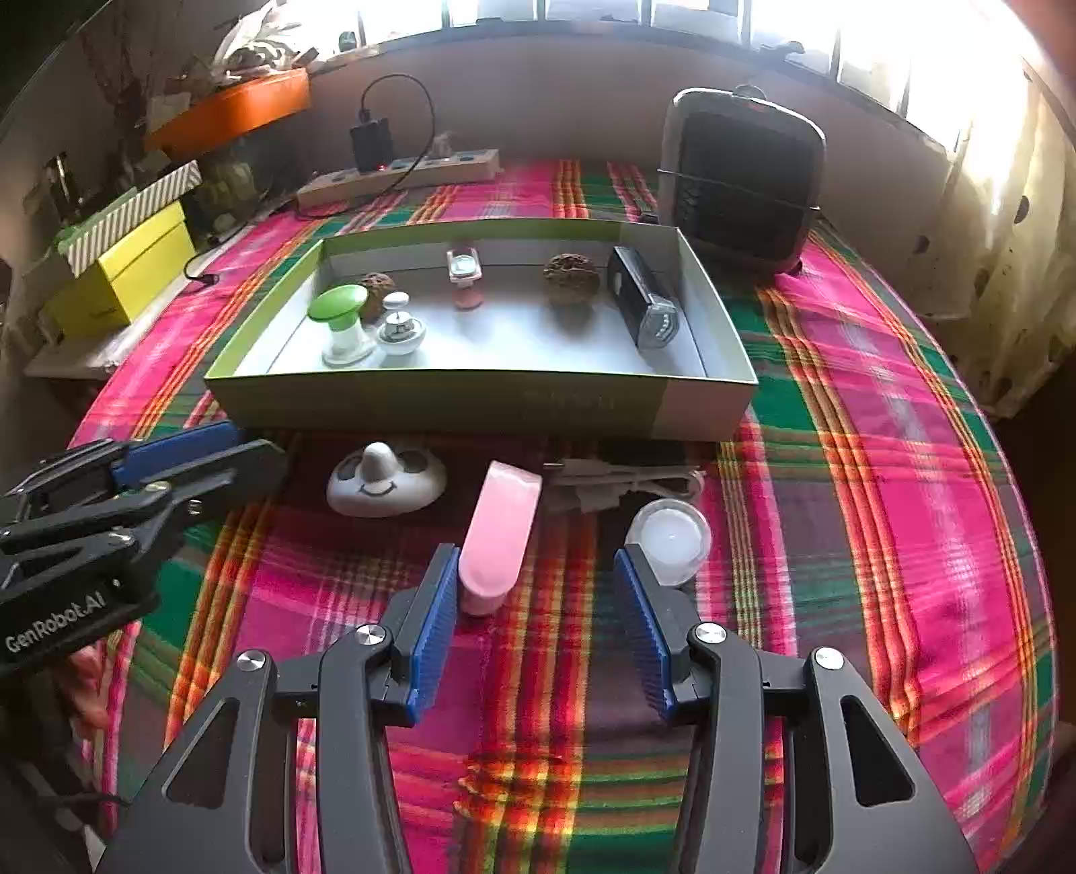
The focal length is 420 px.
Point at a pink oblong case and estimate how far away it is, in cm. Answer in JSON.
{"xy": [500, 532], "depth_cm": 12.4}
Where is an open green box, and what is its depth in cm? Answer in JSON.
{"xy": [471, 404], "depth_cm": 15.3}
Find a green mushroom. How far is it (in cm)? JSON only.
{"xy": [339, 315], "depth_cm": 17.6}
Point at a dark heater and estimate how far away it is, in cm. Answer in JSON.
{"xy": [738, 174], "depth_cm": 20.7}
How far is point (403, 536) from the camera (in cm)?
14.3
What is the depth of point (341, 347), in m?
0.20
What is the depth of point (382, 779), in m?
0.04
